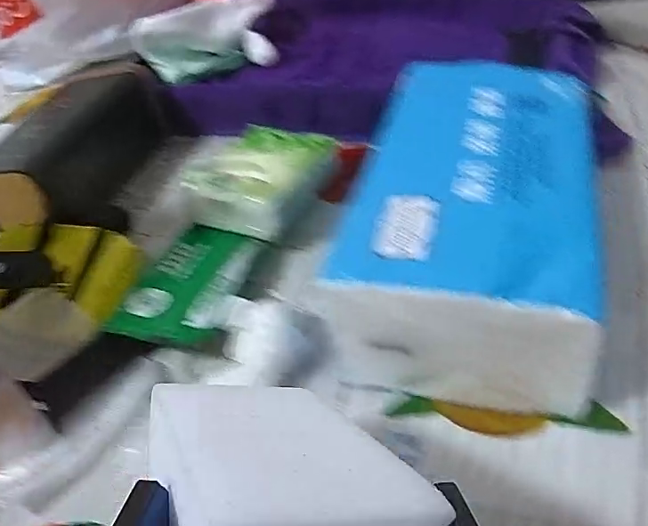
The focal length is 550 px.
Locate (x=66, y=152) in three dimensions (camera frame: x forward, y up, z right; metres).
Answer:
(0.290, 0.069, -0.147)

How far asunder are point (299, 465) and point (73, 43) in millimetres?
552

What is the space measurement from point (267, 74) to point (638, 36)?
0.302m

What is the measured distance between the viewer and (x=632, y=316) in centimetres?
19.8

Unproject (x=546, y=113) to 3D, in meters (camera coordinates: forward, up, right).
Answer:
(0.207, 0.064, 0.090)

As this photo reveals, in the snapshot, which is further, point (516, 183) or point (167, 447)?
point (516, 183)

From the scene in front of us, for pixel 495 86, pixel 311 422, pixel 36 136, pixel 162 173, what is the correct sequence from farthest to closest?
pixel 162 173 → pixel 36 136 → pixel 495 86 → pixel 311 422

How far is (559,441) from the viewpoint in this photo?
168 millimetres

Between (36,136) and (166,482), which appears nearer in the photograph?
(166,482)

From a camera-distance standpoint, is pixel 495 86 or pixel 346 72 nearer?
pixel 495 86

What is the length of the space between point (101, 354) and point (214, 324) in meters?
0.055

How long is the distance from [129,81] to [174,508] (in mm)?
304

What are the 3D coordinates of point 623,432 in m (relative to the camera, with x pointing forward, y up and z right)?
(0.164, -0.055, 0.105)

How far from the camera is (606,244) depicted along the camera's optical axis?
229 mm

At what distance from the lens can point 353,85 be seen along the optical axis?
0.983 feet

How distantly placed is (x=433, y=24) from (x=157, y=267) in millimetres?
323

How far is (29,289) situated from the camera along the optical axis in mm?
253

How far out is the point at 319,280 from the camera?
0.167 m

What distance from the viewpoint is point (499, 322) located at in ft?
0.498

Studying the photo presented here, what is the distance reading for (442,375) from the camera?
0.584ft

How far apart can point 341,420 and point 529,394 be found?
76 mm

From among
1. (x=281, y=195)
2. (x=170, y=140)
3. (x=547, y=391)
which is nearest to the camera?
(x=547, y=391)

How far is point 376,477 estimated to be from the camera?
4.00 inches
